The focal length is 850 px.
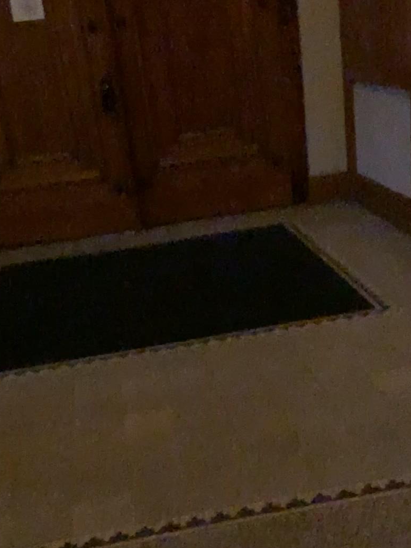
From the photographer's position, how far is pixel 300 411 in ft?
10.3

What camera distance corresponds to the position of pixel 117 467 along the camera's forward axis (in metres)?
2.93

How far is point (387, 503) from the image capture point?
8.22 feet

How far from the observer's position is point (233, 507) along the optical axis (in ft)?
8.51

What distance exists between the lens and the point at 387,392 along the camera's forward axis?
10.6ft

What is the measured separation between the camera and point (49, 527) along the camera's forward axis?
2614 mm

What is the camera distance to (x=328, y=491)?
261cm

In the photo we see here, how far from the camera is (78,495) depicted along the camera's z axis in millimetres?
2781

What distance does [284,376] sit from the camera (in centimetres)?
348
